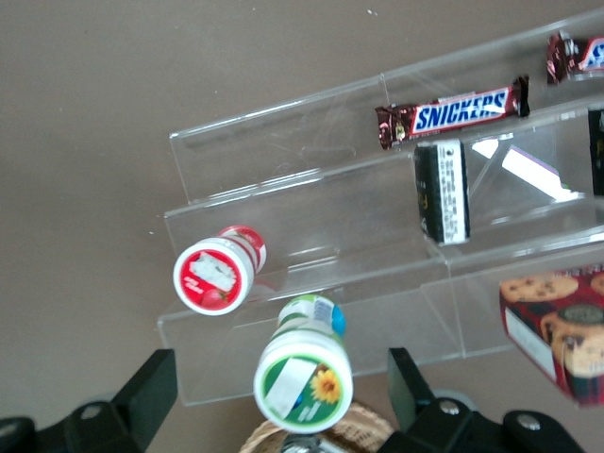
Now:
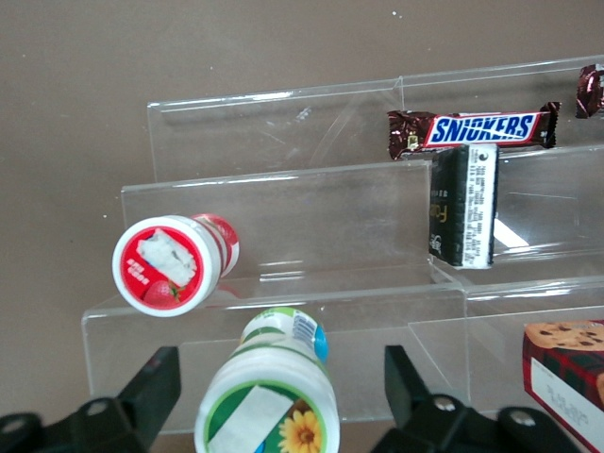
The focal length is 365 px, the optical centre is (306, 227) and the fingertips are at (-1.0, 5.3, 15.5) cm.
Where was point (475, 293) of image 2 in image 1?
[456, 264]
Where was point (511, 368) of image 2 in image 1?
[494, 316]
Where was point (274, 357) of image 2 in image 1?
[300, 336]
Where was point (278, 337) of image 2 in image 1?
[303, 320]
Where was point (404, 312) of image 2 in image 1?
[401, 285]
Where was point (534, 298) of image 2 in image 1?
[507, 260]
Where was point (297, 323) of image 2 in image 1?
[317, 306]
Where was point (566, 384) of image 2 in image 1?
[526, 327]
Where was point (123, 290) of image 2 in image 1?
[185, 299]
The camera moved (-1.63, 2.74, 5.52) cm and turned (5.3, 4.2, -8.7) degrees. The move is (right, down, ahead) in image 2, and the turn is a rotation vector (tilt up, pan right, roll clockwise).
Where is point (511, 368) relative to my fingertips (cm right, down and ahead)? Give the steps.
Match in image 1: (494, 316)
Lens distortion: small
With the camera's turn undone = (494, 316) rotated by (-5.3, -4.2, 8.7) degrees = (449, 375)
Parallax in x = 449 − 511 = -62 px
Pixels from centre = 449 − 306 = 143 px
Depth = (focal length × move right − pixels from centre × move ahead) / parallax = (365 × (-1.63) − 143 × 5.52) / (-62) = (-594.95 − 789.36) / (-62) = -1384.31 / (-62) = 22.3 cm
Right of the camera ≈ 12.7 cm
Down from the camera ≈ 8.8 cm
Offset = (right, down, depth) − fingertips = (12.7, 8.8, 22.3) − (-1.0, 5.3, 15.5) = (13.7, 3.5, 6.8) cm
Would closing now pinch that exact spot? no
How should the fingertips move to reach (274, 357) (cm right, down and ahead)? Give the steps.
Match in image 1: (300, 336)
Lens distortion: small
With the camera's turn undone = (300, 336) rotated by (-5.3, -4.2, 8.7) degrees = (253, 370)
Parallax in x = 253 − 274 = -21 px
Pixels from centre = 253 − 306 = -53 px
Depth = (focal length × move right − pixels from centre × move ahead) / parallax = (365 × (-1.63) − (-53) × 5.52) / (-21) = (-594.95 − (-292.56)) / (-21) = -302.39 / (-21) = 14.4 cm
Right of the camera = (x − centre x) × depth / focal length = (274 − 306) × 14.4 / 365 = -1.3 cm
Down from the camera = (y − centre y) × depth / focal length = (357 − 227) × 14.4 / 365 = 5.1 cm
Offset = (right, down, depth) − fingertips = (-1.3, 5.1, 14.4) − (-1.0, 5.3, 15.5) = (-0.3, -0.2, -1.1) cm
Would closing now pinch that exact spot? yes
